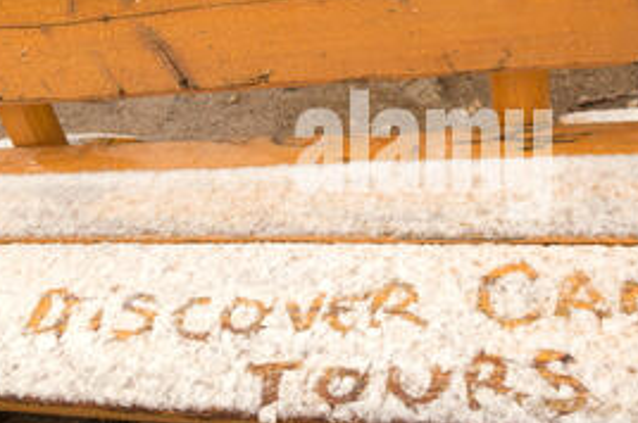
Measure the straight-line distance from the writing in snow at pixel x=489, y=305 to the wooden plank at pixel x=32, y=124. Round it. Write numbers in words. sixty-nine centimetres
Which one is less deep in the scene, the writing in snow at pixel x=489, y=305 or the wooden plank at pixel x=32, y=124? the writing in snow
